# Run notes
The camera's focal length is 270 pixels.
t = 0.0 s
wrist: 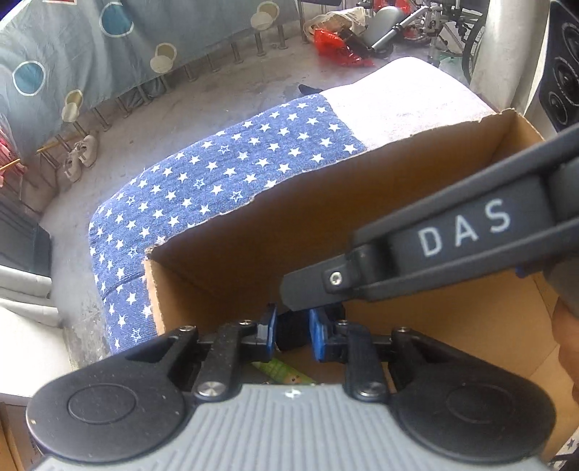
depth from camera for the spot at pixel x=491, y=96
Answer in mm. About 788 mm
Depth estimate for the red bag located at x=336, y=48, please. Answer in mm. About 1080 mm
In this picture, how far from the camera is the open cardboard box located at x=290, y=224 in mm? About 183 mm
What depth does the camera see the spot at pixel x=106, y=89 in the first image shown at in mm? About 1023 mm
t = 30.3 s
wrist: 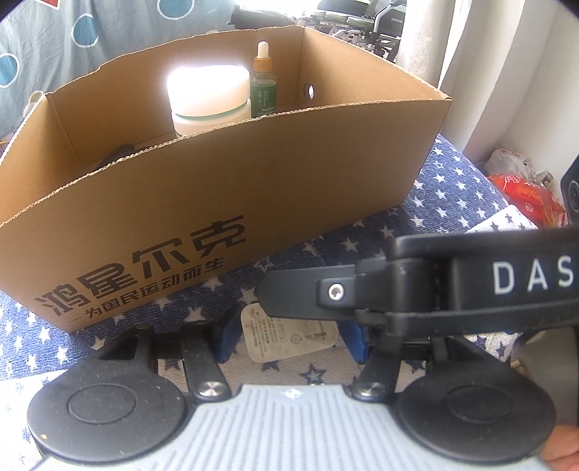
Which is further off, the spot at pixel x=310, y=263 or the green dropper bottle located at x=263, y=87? The green dropper bottle located at x=263, y=87
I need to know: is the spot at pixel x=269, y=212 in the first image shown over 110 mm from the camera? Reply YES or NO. YES
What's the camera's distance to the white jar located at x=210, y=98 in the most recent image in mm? About 133 mm
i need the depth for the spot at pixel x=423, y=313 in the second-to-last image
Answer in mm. About 213 mm
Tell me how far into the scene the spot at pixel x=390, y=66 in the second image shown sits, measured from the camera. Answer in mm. About 183 mm
